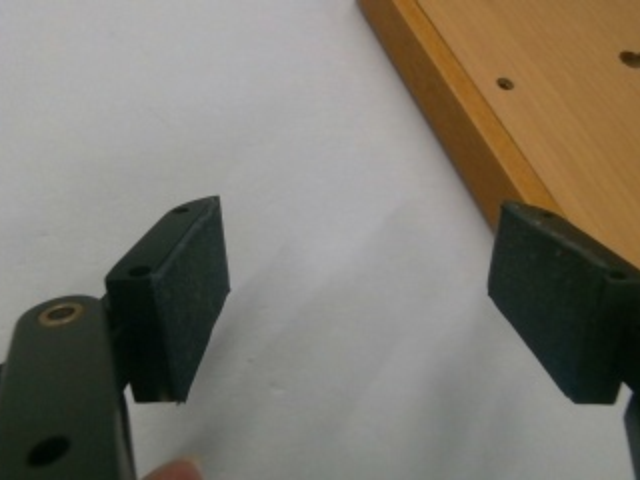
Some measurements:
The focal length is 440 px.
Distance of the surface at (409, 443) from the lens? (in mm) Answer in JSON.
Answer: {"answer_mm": 109}
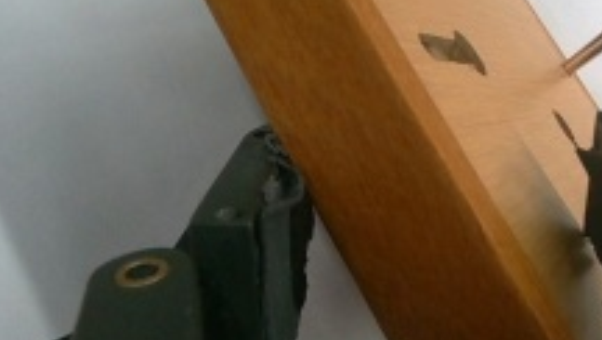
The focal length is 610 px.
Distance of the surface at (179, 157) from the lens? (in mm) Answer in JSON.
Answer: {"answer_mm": 162}
